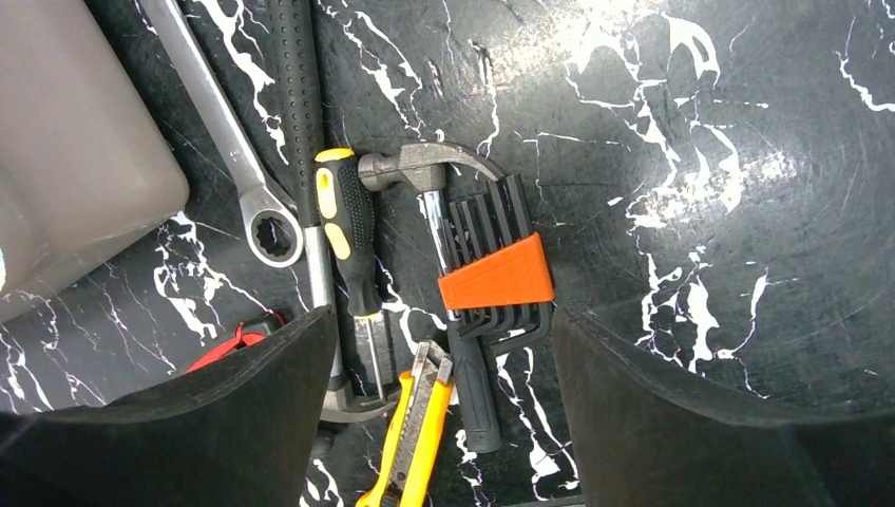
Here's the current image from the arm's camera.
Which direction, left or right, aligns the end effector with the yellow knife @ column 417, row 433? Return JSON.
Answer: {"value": "left"}
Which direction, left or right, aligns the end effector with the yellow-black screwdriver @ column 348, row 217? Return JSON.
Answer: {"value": "left"}
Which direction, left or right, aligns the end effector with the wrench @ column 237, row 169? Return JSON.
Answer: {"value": "left"}
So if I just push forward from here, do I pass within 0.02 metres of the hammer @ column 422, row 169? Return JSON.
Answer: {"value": true}
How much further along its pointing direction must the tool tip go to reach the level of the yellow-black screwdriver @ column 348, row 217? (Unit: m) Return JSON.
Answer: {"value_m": 0.070}
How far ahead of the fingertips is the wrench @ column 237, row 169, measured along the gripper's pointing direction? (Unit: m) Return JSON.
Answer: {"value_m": 0.109}
